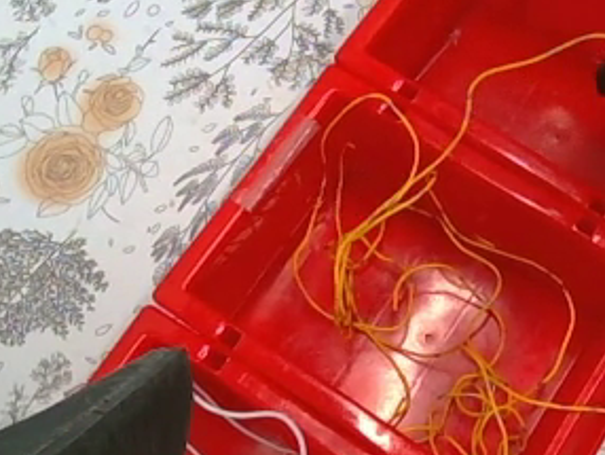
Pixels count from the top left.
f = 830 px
* **which farther the spot at (333, 123) vs the spot at (104, 75):** the spot at (104, 75)
* **measured depth of the spot at (140, 168):** 42.4 cm
* **the spot at (37, 316) z distance from camera:** 40.4 cm
* **camera depth of the spot at (405, 388):** 36.9 cm
